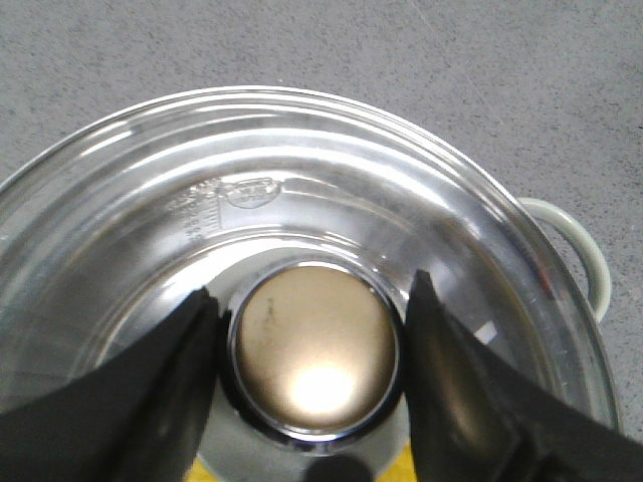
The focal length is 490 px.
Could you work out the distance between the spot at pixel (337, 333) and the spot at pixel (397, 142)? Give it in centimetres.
about 12.2 centimetres

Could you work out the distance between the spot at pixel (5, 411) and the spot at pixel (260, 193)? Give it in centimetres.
about 12.6 centimetres

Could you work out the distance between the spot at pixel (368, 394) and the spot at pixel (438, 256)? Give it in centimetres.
about 13.1 centimetres

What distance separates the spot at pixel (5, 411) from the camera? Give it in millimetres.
about 170 millimetres

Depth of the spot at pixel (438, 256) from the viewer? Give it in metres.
about 0.227 metres

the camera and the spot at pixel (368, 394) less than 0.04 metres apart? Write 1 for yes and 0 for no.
0

